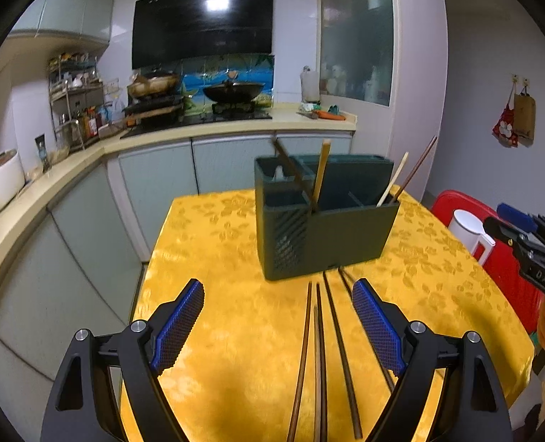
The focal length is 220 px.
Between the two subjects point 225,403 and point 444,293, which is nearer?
point 225,403

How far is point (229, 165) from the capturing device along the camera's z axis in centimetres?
94.1

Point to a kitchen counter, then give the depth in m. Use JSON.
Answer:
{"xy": [205, 131], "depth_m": 0.832}

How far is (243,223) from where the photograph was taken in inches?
17.23

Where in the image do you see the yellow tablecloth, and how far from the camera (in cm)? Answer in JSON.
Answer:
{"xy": [223, 327], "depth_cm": 25.1}

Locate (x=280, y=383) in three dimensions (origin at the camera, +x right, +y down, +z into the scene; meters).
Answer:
(0.008, 0.177, 0.191)

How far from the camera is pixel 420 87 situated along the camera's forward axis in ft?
1.975

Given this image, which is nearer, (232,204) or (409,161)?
(232,204)

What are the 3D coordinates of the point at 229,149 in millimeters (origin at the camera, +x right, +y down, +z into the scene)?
(-183, -309, 899)

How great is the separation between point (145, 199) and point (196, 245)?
74.7cm

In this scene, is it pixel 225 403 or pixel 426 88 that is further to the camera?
pixel 426 88

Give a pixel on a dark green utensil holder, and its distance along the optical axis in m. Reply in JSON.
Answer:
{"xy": [327, 220], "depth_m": 0.270}

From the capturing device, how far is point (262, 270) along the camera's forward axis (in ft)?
1.070

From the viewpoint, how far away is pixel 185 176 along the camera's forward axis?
920mm

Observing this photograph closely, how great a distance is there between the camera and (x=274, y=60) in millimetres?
1145

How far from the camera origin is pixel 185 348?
221 mm

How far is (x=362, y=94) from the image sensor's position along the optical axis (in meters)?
0.844

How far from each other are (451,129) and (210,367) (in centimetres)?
240.7

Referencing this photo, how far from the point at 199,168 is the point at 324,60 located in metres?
1.053

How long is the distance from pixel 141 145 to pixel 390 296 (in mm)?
1008
